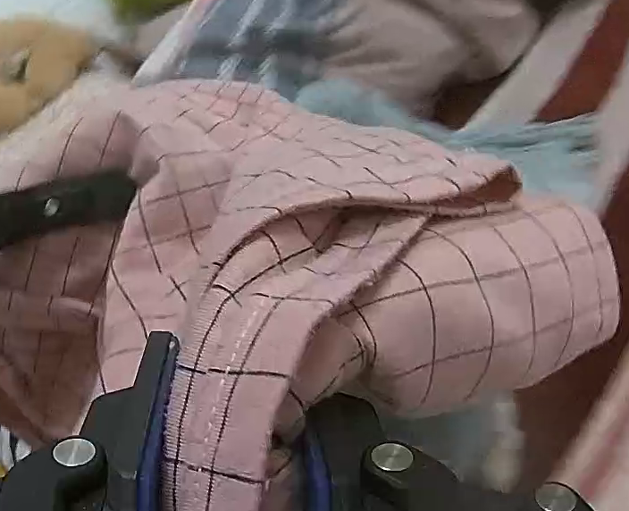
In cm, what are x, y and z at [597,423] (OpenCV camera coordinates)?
(17.9, 10.5, 29.9)

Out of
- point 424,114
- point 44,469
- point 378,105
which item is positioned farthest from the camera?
point 424,114

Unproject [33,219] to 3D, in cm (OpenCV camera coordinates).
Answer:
(-9.3, -1.1, 16.5)

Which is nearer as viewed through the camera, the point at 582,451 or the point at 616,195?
the point at 582,451

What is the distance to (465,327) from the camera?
0.11 meters

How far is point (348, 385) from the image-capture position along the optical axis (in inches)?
3.99

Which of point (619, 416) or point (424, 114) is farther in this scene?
point (424, 114)

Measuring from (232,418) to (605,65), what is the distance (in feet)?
2.13

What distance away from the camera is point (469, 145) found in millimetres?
526

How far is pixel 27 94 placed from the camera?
1088mm

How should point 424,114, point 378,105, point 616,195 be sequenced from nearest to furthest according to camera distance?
point 616,195
point 378,105
point 424,114

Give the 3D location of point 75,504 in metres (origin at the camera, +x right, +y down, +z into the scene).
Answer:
(-0.033, 0.037, 0.068)

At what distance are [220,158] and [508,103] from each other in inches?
20.95

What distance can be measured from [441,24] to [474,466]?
0.46 metres

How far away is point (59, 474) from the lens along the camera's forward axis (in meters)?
0.07

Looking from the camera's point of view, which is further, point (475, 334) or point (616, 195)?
point (616, 195)

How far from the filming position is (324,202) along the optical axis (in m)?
0.11

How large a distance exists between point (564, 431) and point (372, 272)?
0.887ft

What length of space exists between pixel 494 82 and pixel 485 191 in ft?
1.91

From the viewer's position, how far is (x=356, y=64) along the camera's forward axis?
534 millimetres

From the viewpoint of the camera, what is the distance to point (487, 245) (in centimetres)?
11.8

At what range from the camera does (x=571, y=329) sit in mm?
123

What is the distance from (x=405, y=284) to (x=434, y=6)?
530 mm
